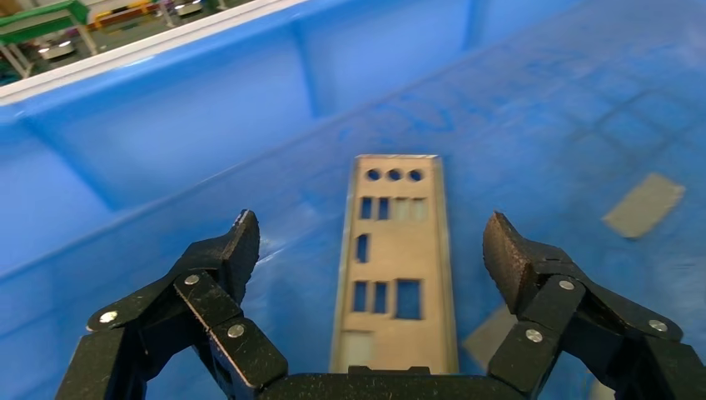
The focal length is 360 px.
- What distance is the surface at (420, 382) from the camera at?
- Approx. 7.3 centimetres.
